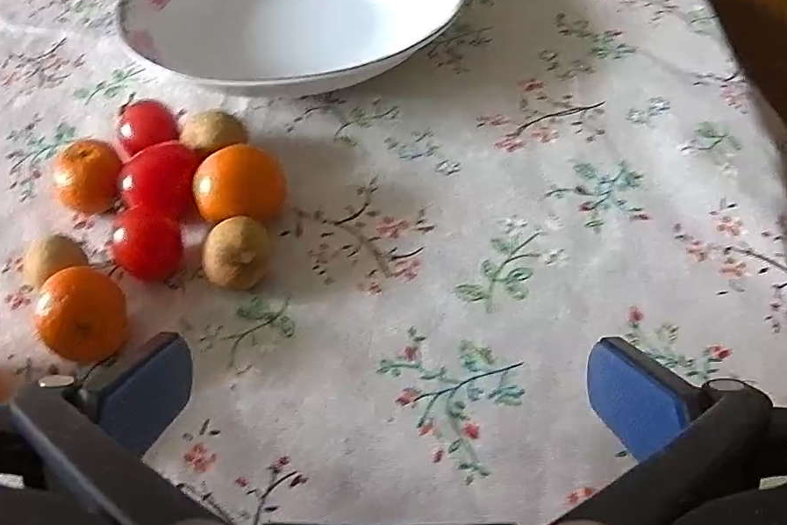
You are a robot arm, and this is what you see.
A gripper closing on the tan fruit at pixel (239, 245) needs an opening of about 1 inch.
Of the white floral plate at pixel (292, 3) and the tan fruit at pixel (239, 245), the camera is closer to the tan fruit.
Looking through the camera, the small red tomato at pixel (146, 245) is about 9 inches away.
